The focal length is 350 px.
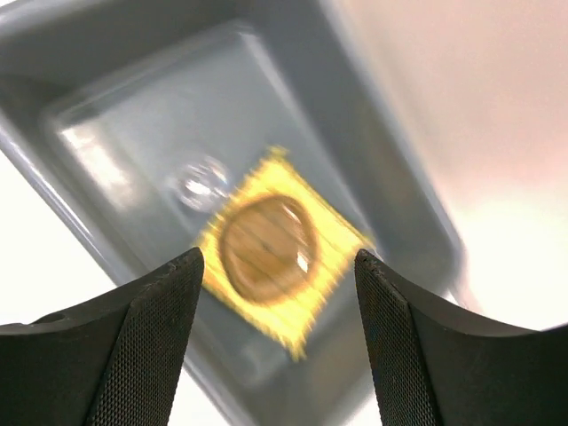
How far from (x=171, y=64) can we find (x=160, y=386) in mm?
445

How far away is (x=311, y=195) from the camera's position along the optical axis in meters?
0.526

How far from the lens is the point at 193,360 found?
1.046 feet

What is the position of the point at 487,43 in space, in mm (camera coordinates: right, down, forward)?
(215, -184, 378)

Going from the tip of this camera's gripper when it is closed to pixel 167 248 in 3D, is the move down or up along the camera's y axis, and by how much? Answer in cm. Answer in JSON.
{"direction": "down", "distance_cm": 3.0}

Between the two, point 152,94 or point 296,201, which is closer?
point 152,94

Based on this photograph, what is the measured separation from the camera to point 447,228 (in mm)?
477

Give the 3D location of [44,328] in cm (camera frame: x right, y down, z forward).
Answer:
(-4.5, 2.2, 6.3)

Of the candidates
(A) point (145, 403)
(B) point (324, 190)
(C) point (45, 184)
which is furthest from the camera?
(B) point (324, 190)

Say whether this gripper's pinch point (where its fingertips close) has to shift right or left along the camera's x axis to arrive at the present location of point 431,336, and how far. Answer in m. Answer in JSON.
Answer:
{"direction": "right", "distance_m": 0.033}

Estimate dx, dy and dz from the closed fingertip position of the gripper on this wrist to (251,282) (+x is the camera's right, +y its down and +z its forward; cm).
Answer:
(-4.9, 8.0, 32.9)

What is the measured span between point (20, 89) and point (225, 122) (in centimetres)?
23.0

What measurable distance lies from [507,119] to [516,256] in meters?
0.232

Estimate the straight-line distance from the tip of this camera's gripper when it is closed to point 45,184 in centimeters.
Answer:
22.8

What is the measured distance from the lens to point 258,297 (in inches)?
18.94

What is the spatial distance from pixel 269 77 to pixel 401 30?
0.629 feet

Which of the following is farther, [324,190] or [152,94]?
[324,190]

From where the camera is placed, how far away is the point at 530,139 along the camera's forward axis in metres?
0.408

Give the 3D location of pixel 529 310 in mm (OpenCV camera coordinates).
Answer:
(401, 168, 581)

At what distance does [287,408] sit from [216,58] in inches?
18.39

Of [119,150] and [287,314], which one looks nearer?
[119,150]

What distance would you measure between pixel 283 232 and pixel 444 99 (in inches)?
11.12

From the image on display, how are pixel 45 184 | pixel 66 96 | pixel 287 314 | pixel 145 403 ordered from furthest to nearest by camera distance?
pixel 287 314, pixel 66 96, pixel 45 184, pixel 145 403

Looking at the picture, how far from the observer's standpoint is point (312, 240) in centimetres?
51.4

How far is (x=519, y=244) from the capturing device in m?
0.513

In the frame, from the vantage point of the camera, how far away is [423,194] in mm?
464

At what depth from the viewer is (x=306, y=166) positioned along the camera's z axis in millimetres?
536
